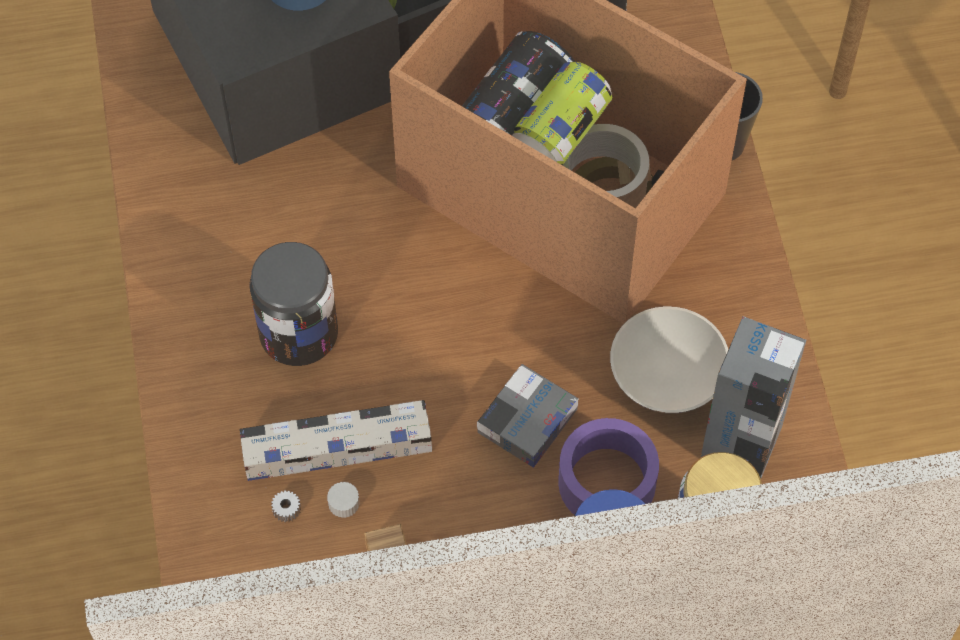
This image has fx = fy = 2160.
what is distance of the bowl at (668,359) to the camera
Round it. That's 2.3 meters.
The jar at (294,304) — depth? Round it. 2.2 meters.
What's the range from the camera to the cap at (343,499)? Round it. The camera is 2.2 meters from the cap at (343,499).
